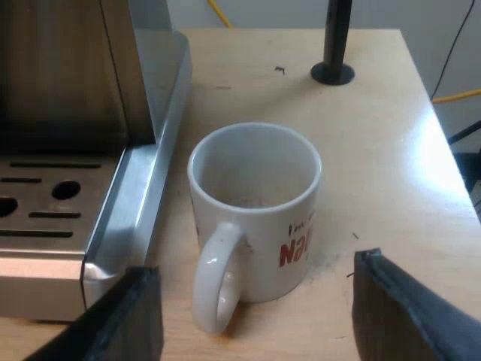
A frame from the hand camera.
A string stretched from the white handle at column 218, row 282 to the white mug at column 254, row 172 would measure 0.107 m.
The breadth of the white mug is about 0.071 m.
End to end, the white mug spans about 0.120 m.
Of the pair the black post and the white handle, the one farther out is the black post.
